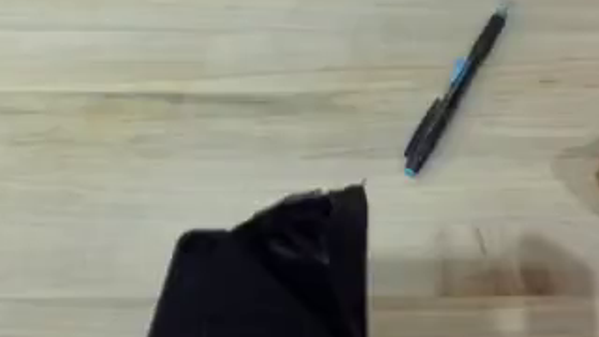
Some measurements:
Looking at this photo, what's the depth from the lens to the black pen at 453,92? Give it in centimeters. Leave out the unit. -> 45.4
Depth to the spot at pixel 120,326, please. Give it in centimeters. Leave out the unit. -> 44.8
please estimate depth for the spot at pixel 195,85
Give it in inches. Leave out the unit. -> 18.9
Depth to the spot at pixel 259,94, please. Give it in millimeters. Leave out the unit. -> 474
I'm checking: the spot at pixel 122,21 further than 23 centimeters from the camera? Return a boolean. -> True
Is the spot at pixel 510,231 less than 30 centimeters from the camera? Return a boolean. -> False
